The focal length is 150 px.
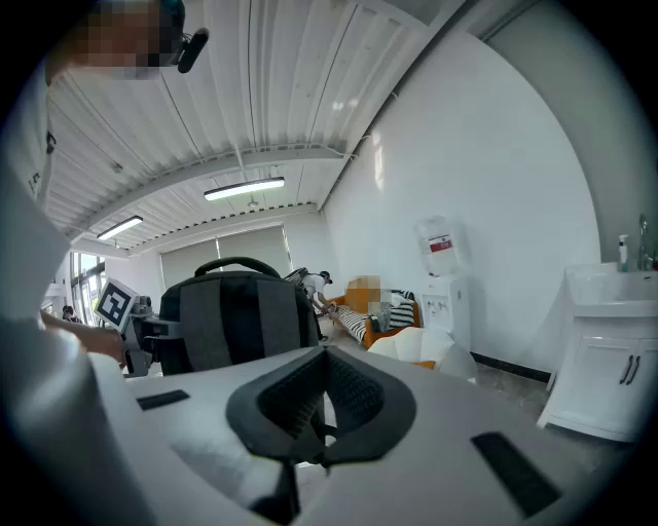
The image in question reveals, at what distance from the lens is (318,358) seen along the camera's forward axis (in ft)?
0.321

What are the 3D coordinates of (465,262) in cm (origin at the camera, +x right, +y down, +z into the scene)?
(109.4, -3.9, 101.0)

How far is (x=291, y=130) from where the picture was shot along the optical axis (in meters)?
1.521

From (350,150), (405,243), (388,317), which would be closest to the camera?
(388,317)

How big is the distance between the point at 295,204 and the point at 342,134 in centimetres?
217.1

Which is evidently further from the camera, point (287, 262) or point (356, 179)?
point (287, 262)

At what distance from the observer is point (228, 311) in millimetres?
234

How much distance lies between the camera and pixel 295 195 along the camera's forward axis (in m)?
3.195

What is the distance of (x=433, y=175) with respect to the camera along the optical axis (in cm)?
108.2

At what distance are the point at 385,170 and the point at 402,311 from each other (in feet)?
5.343

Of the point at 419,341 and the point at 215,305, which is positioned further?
the point at 419,341

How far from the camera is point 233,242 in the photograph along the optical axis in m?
3.390

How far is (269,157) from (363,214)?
1.550 meters

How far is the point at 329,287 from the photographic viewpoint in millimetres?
3741

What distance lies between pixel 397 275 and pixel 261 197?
9.462 ft

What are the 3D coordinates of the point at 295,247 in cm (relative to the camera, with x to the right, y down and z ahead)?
(-79.5, -48.8, 367.5)

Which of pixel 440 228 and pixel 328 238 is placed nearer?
pixel 440 228

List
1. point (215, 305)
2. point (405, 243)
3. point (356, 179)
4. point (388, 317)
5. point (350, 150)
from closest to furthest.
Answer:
1. point (215, 305)
2. point (388, 317)
3. point (405, 243)
4. point (350, 150)
5. point (356, 179)

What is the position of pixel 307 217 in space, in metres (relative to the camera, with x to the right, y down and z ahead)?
(-0.522, -1.266, 3.799)

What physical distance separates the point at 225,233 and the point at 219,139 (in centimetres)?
245.6

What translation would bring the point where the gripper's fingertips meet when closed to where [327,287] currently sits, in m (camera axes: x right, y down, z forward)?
(-0.021, 0.429, 3.626)

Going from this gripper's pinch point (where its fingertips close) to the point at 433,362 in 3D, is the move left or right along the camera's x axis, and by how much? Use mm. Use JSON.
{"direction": "right", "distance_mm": 704}

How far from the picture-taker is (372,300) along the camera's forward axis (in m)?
2.215

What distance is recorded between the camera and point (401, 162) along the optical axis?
1.360m

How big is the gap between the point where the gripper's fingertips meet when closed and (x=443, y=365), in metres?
1.151

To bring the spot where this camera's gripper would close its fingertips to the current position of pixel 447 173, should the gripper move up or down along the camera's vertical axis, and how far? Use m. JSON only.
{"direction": "up", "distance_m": 0.814}

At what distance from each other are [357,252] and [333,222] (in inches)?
42.58
